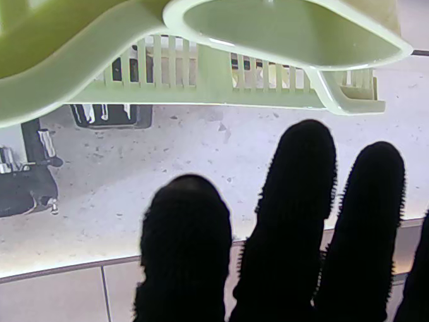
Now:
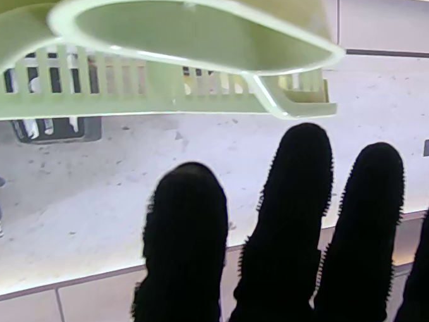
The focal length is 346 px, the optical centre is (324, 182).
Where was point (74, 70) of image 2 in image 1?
[132, 60]
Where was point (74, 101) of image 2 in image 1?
[132, 89]
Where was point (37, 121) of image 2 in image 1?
[94, 106]
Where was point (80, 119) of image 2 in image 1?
[133, 107]
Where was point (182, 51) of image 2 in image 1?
[260, 45]
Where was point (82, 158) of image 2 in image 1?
[133, 144]
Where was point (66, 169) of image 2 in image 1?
[118, 154]
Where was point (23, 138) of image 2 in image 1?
[81, 122]
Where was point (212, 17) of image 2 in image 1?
[287, 13]
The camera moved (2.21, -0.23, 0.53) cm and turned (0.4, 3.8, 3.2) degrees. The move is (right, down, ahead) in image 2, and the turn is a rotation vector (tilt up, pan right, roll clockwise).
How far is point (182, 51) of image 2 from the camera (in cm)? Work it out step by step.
Same point in image 1: (260, 45)
Lens distortion: small
Without the rotation = (260, 45) rotated by (-0.4, -3.8, -3.2) degrees = (229, 50)
Disparity in x = 229 - 182 = 47 px
Pixels from centre = 229 - 324 = -95 px
Depth = (focal length × move right - pixels from centre × move ahead) / disparity = (346 × 2.21 - (-95) × 0.53) / 47 = (764.66 - (-50.35)) / 47 = 815.01 / 47 = 17.3 cm
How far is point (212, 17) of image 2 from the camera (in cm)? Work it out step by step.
Same point in image 1: (287, 13)
Lens distortion: small
Without the rotation = (287, 13) rotated by (-0.4, -3.8, -3.2) degrees = (254, 17)
Disparity in x = 254 - 212 = 42 px
Pixels from centre = 254 - 324 = -70 px
Depth = (focal length × move right - pixels from centre × move ahead) / disparity = (346 × 2.21 - (-70) × 0.53) / 42 = (764.66 - (-37.1)) / 42 = 801.76 / 42 = 19.1 cm
